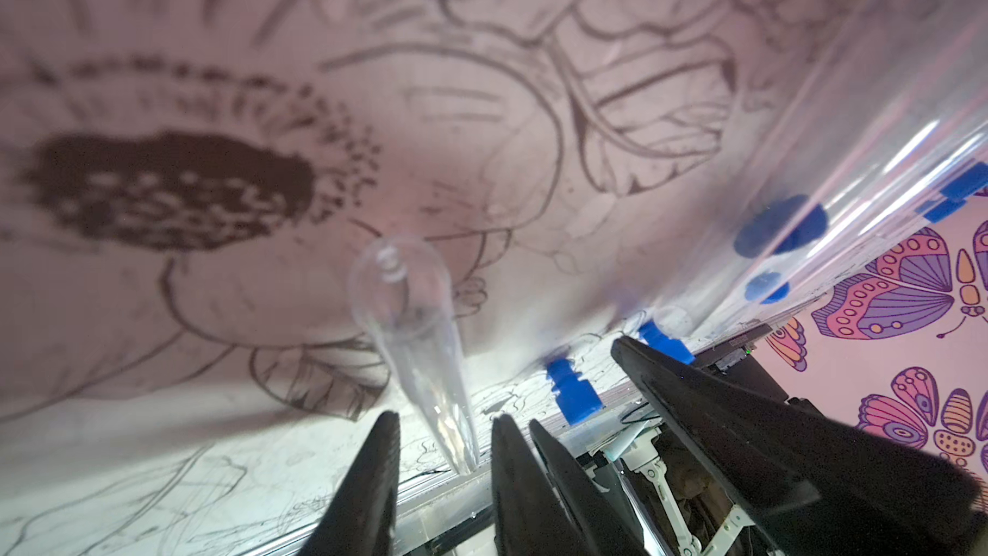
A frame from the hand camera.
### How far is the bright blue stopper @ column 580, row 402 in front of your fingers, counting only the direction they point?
3.3 cm more.

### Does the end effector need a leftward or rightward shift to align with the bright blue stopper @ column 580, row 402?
Should be right.

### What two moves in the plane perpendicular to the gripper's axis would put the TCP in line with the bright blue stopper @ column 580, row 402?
Go 5.0 cm to the right and 3.0 cm down.

